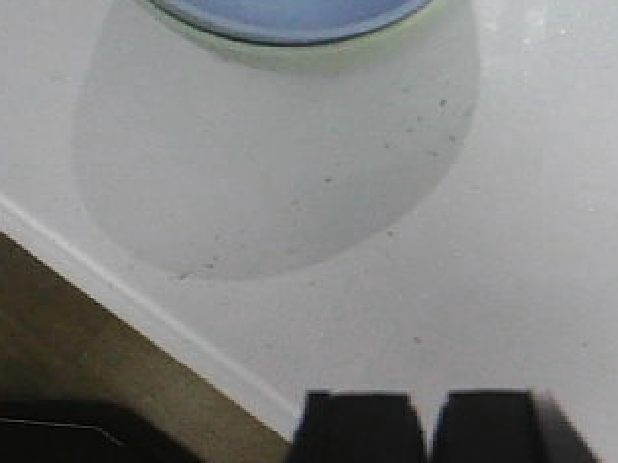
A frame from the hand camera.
(1) the depth at pixel (581, 58)? Use a full sentence.
Solution: From the look of it, pixel (581, 58) is 13.1 inches from the camera.
(2) I need to know: is pixel (8, 367) over 54 inches from the camera?
Solution: no
(3) For this image, determine the depth of pixel (573, 32). Use a full sentence.
Solution: Pixel (573, 32) lies at roughly 13.2 inches from the camera.
(4) How far does pixel (34, 406) lie from the point of view of this shot? Use a full sentence.
Solution: Along the camera's viewing axis, pixel (34, 406) is 42.2 inches out.
(5) So how far away from us is pixel (182, 217) in this picture? Use a full sentence.
Solution: The scene depth at pixel (182, 217) is 13.2 inches.
(6) So how far away from us is pixel (418, 300) in this picture? Use a full sentence.
Solution: Pixel (418, 300) has a depth from the camera of 12.6 inches.
